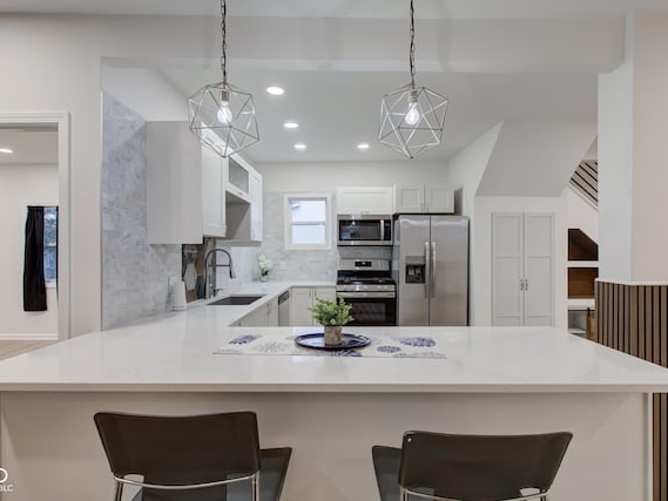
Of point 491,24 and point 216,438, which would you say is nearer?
point 216,438

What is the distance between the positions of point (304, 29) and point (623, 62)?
5.85ft

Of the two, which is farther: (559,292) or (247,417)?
(559,292)

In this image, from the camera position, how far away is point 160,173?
8.58 ft

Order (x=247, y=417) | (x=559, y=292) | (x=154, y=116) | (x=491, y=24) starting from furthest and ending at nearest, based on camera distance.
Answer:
(x=559, y=292) > (x=154, y=116) > (x=491, y=24) > (x=247, y=417)

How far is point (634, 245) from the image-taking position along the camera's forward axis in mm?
2146

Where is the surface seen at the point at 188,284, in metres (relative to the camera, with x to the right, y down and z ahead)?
(-1.21, 0.28, 3.32)

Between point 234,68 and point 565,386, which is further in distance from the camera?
point 234,68

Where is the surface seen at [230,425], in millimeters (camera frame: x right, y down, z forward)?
(-277, 468, 1067)

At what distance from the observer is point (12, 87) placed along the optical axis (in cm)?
214

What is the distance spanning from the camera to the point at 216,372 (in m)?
1.40

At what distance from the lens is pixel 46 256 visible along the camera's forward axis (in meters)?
5.58

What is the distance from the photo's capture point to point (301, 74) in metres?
2.89

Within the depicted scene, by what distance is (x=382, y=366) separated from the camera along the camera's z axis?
1494 mm

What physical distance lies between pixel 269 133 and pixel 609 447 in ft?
12.9

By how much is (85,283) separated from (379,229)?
12.2 feet

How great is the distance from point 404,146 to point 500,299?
370 cm

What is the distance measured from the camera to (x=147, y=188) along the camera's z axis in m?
2.61

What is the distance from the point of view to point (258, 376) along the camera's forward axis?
137cm

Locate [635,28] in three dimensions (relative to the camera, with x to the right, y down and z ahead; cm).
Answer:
(164, -120, 216)

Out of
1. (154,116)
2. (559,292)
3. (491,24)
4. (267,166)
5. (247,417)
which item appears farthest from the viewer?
(267,166)

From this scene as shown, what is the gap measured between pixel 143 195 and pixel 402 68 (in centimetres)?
179

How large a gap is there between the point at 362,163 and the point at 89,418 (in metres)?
4.84
